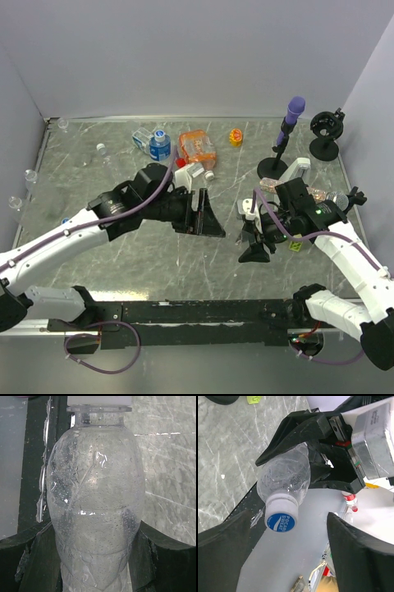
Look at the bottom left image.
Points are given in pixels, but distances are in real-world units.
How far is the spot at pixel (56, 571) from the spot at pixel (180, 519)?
About 9.9 inches.
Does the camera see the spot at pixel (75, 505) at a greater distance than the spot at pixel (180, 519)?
Nope.
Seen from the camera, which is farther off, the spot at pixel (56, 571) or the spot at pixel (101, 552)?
The spot at pixel (56, 571).
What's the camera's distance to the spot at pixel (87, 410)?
About 2.9 inches.
